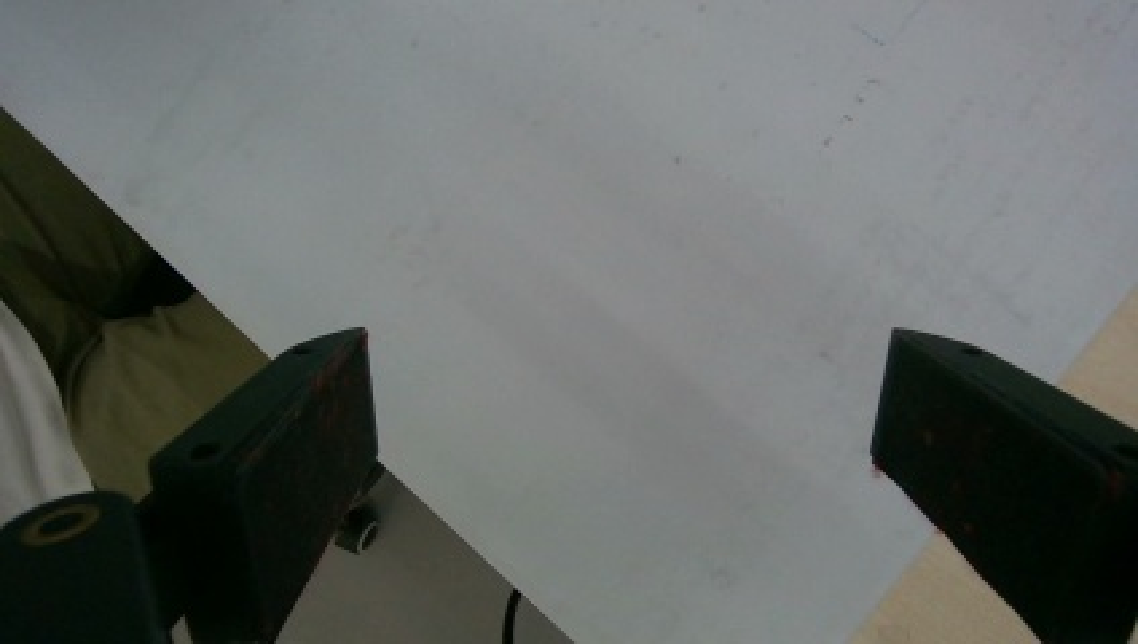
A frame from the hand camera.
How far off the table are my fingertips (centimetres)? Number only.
9.6
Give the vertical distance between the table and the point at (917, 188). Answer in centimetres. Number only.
0.0
